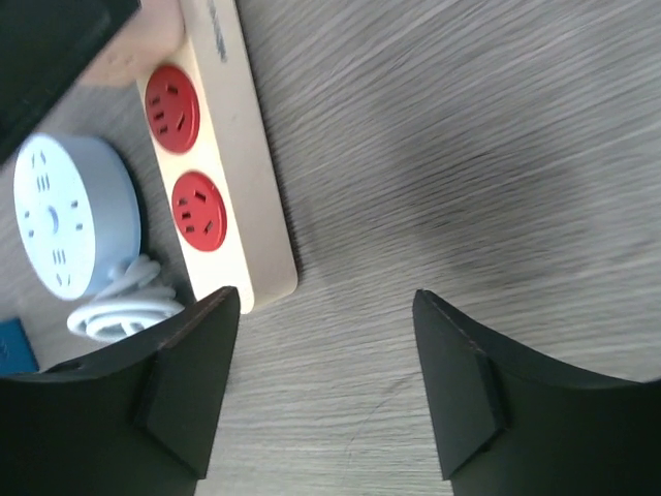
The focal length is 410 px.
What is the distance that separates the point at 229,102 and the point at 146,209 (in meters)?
0.111

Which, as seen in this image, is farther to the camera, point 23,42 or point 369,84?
point 369,84

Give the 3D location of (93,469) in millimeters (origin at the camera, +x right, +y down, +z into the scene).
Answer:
(-38, 35, 63)

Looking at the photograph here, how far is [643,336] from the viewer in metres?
0.136

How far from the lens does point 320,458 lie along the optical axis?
0.226 m

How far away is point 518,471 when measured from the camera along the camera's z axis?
0.069 m

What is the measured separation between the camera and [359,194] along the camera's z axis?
0.174 meters

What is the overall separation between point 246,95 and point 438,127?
85mm

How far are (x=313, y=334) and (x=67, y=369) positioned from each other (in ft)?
0.466

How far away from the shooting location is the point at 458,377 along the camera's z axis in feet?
0.316

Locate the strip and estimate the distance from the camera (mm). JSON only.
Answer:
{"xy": [232, 186], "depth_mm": 169}

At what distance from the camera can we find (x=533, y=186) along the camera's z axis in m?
0.141

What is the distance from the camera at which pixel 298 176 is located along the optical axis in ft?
0.614

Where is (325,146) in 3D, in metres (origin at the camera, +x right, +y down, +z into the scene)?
(-0.003, -0.044, 0.177)

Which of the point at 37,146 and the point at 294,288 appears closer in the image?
the point at 294,288

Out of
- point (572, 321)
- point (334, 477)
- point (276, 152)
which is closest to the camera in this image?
point (572, 321)

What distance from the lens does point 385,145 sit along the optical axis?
6.44 inches

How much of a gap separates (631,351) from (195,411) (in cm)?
14.4
